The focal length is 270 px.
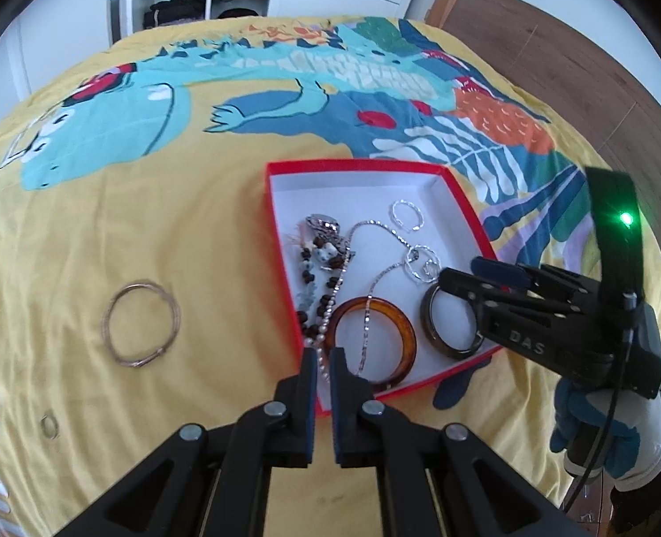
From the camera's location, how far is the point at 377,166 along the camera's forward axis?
0.261 m

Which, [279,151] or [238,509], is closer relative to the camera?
[238,509]

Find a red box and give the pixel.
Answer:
(277, 234)

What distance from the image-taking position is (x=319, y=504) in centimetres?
13.6

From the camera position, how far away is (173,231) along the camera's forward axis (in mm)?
209

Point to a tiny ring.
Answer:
[48,424]

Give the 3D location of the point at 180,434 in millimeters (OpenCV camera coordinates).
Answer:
(-43, 47, 58)

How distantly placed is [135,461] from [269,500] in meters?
0.102

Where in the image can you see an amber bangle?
[403,336]

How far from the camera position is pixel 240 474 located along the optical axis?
1.86 inches

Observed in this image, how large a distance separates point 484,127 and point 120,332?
66.0 centimetres

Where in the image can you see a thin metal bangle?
[140, 323]

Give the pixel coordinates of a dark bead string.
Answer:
[308, 274]

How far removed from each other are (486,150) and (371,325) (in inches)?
16.39

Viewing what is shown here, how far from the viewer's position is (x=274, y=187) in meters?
0.242

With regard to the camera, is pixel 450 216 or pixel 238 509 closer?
pixel 238 509

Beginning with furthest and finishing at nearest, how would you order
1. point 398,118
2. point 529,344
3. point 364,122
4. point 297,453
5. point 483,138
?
1. point 483,138
2. point 398,118
3. point 364,122
4. point 529,344
5. point 297,453

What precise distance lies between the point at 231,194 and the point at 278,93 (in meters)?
0.225

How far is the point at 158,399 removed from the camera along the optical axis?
0.486 feet

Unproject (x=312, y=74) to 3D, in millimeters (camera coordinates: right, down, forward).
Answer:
(-30, -357, 405)

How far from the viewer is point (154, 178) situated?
0.751 feet

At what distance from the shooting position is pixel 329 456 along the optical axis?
6.13 inches
